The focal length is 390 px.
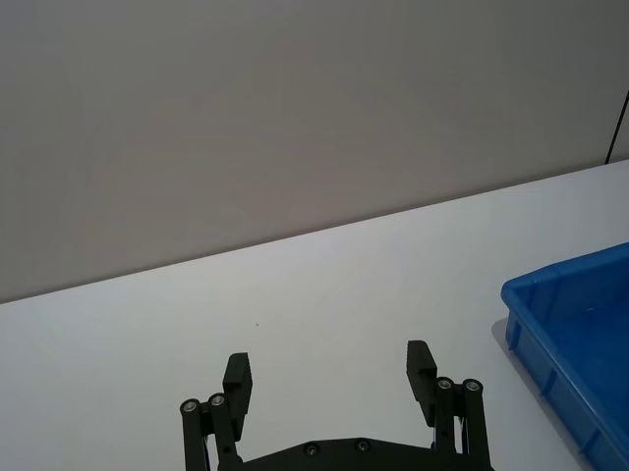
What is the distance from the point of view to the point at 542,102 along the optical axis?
46.8cm

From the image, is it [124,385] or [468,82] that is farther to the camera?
[468,82]

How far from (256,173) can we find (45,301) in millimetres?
339

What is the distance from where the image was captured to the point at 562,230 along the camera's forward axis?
45.8cm

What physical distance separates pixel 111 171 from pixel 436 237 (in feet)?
1.303

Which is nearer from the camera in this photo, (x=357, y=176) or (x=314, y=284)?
(x=314, y=284)

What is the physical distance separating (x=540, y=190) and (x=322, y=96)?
32.1 centimetres

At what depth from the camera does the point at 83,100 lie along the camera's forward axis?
39.1 centimetres

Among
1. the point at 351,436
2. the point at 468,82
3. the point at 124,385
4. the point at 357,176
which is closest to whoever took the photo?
the point at 351,436

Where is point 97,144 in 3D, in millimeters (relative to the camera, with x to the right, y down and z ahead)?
(-240, -94, 422)

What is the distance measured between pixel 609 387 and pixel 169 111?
0.483 m

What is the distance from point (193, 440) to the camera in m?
0.143

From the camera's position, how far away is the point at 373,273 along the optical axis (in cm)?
46.2

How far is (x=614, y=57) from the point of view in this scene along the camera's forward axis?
0.445 meters

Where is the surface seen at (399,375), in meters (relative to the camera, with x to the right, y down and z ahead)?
(0.078, 0.137, 0.364)

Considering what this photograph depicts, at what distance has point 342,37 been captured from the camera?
15.40 inches

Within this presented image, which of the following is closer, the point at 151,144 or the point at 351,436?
the point at 351,436

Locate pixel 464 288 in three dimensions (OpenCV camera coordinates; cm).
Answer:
(16.2, 6.5, 42.3)

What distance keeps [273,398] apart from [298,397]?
0.024 m

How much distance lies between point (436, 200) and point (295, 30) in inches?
11.52

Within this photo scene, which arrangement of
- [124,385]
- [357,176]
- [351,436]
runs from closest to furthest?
[351,436] → [124,385] → [357,176]

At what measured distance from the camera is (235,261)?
1.693 ft

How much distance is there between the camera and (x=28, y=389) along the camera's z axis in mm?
422
